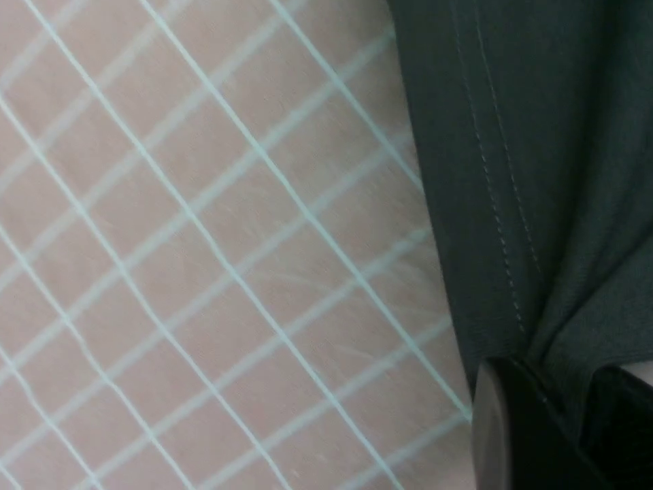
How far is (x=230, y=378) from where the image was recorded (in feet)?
1.000

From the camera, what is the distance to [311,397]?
0.969 ft

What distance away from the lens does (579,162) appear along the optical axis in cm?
24.2

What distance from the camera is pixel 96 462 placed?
0.332m

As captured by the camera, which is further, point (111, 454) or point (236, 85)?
point (111, 454)

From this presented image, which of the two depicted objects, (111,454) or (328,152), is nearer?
(328,152)

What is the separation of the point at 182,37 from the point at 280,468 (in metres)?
0.215

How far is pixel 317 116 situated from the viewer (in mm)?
278

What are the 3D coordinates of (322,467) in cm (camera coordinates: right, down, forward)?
(-0.2, 10.9, 29.9)

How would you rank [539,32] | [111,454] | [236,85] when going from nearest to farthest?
[539,32] → [236,85] → [111,454]

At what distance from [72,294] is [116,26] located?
0.138 m

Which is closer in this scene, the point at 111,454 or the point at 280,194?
the point at 280,194

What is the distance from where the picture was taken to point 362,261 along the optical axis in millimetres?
281

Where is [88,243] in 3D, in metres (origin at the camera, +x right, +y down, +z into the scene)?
(-0.124, -0.001, 0.317)

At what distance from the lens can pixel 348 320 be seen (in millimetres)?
286

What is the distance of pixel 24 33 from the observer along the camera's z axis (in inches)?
12.29

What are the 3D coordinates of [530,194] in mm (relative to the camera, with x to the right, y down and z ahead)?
(81, -20, 248)

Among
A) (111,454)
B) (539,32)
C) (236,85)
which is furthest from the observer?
(111,454)

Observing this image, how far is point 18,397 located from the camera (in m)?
0.340

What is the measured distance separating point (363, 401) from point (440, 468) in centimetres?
4.6

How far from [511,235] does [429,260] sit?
3.8cm

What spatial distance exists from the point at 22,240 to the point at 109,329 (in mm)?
68

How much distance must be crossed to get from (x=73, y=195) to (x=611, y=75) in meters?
0.254
